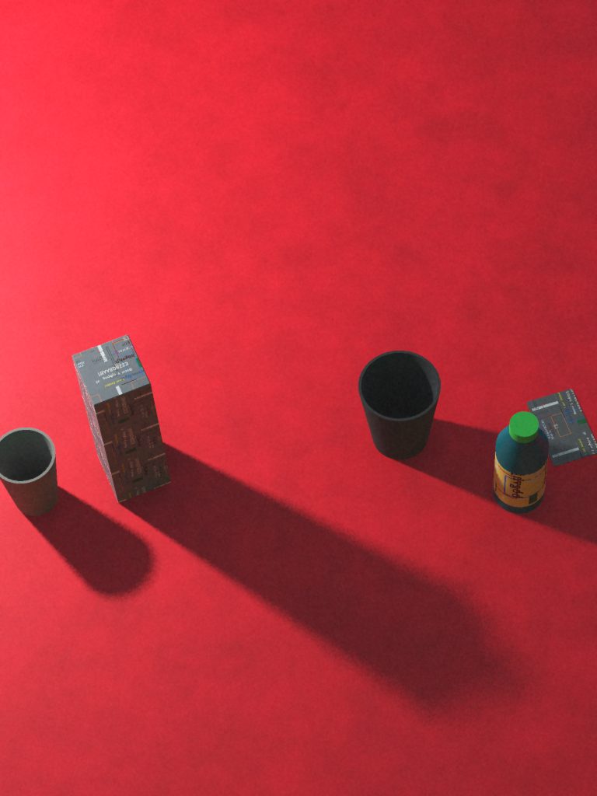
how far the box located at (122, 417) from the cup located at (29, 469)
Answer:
0.19 m
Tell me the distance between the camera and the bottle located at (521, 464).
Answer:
2.25 m
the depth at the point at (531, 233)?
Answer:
2.52 m
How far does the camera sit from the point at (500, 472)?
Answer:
2.28 m
